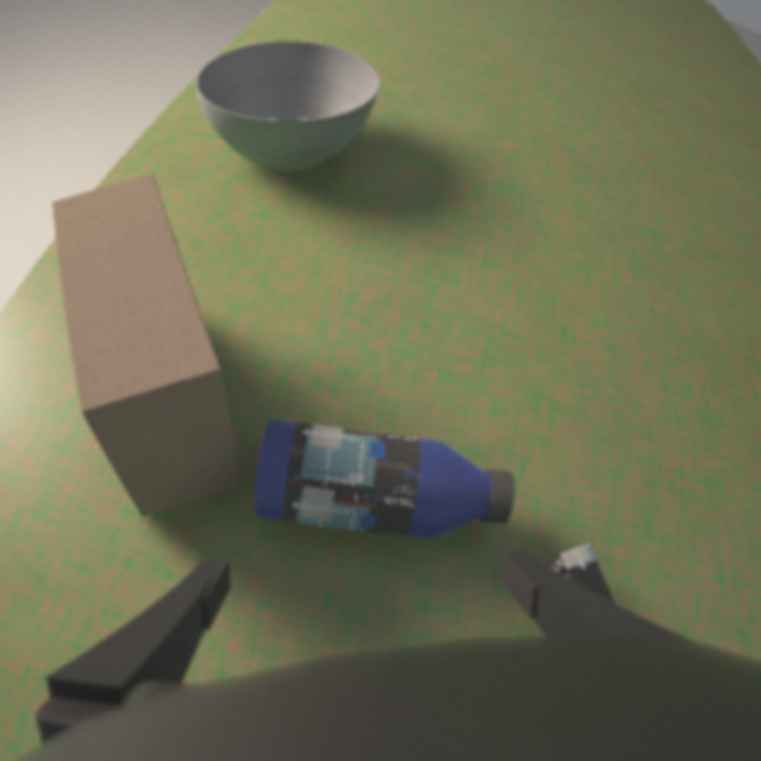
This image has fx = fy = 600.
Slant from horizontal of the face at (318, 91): 59°
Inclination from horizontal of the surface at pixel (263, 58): 79°
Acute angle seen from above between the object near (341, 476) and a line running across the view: 4°
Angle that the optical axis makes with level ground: 55°
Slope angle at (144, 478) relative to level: 90°
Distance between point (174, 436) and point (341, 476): 85 mm
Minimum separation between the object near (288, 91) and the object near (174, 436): 135 mm
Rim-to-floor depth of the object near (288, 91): 77 mm
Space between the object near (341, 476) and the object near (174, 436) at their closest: 14 mm
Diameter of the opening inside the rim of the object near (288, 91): 159 mm
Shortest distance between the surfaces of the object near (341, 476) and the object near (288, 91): 242 mm
